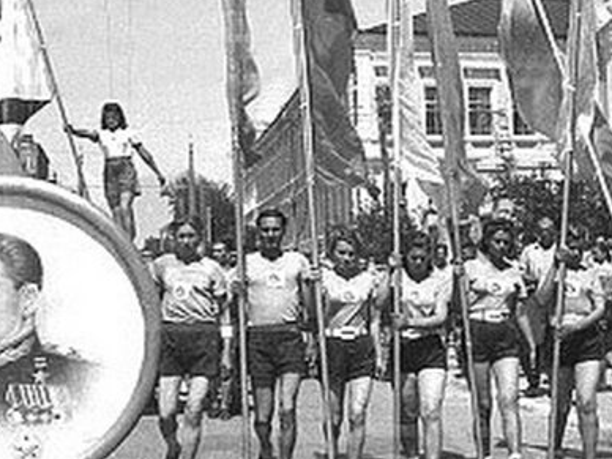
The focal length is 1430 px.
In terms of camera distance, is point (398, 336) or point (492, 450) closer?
point (398, 336)

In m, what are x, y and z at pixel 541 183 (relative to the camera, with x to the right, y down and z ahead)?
(7.12, -1.39, 43.59)

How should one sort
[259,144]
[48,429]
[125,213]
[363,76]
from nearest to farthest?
[48,429] < [259,144] < [125,213] < [363,76]

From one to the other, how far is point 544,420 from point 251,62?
5947mm

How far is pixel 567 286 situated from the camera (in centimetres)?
1096

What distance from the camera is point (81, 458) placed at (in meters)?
9.84

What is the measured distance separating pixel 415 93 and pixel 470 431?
378 cm

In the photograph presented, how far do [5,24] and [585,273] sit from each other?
524 cm

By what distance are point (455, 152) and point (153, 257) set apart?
8.95ft

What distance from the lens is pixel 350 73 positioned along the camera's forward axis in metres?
11.5

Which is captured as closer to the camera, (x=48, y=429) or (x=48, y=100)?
(x=48, y=429)

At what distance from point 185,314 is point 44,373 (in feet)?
3.64

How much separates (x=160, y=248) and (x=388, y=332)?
118 inches

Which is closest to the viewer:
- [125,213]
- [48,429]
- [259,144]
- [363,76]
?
[48,429]

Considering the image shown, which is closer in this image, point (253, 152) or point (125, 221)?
point (253, 152)

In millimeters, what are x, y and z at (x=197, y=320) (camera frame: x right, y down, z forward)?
(-785, 662, 10362)

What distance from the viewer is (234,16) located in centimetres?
1105

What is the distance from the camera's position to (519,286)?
425 inches

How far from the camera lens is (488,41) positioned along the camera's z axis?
70804 mm

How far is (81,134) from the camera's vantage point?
13.5 meters

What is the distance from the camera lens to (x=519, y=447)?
11.1 metres

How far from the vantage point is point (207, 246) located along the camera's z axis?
11.6m

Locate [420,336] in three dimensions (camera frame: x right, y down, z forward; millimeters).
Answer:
(835, 785, 10569)
